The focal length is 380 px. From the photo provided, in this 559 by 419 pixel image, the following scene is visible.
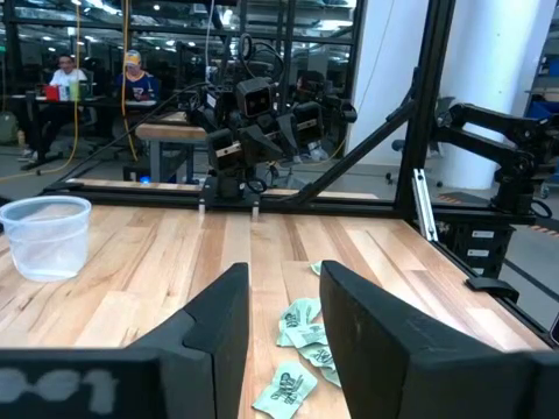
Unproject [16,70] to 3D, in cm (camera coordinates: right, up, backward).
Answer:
(-272.2, 144.5, -370.5)

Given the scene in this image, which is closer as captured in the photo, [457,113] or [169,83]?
[457,113]

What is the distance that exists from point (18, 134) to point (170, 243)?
4354 millimetres

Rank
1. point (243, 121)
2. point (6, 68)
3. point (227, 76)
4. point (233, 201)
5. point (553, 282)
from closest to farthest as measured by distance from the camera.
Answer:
point (243, 121)
point (227, 76)
point (233, 201)
point (553, 282)
point (6, 68)

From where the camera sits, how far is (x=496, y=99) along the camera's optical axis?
3695mm

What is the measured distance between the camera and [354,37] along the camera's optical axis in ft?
12.791

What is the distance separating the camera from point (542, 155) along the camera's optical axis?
76.9 centimetres

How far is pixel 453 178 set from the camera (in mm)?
3743

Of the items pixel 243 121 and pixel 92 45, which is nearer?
pixel 243 121

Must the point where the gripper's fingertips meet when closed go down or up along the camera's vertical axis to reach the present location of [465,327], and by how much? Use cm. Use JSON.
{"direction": "down", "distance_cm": 11.7}

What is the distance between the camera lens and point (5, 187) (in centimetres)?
307.4

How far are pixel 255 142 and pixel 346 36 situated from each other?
379.6cm

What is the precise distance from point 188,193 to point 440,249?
0.508 m

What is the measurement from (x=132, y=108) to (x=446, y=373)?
3471mm

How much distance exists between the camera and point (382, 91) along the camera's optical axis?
153.09 inches

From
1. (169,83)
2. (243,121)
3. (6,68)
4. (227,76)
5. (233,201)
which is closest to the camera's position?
(243,121)

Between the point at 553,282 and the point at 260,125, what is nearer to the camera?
the point at 260,125

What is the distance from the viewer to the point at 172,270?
0.510m

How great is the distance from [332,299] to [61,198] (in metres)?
0.508

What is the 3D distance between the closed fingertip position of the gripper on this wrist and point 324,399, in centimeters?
25.9

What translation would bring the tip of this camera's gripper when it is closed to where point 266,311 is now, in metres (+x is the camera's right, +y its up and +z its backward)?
(-0.019, -0.099, -0.331)

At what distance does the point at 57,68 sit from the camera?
3.657 m

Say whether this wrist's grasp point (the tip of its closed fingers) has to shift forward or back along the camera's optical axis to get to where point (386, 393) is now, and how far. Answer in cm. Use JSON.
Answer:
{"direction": "back", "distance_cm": 4.2}

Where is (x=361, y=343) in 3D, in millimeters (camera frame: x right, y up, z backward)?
(17, -27, -77)

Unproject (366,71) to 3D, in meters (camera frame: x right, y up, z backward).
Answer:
(0.867, 1.393, -3.874)

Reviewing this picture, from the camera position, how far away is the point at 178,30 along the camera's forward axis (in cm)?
375.0

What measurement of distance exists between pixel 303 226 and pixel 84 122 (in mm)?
3762
